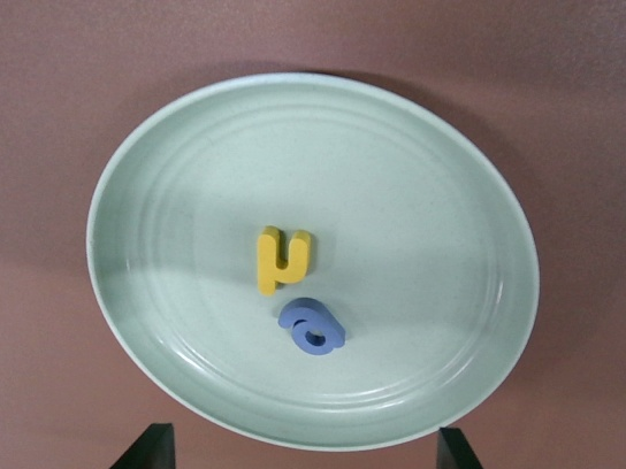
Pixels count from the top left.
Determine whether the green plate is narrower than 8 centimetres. no
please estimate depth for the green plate About 18.7 centimetres from the camera.
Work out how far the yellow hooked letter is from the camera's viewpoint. Somewhere near 20.4 centimetres.
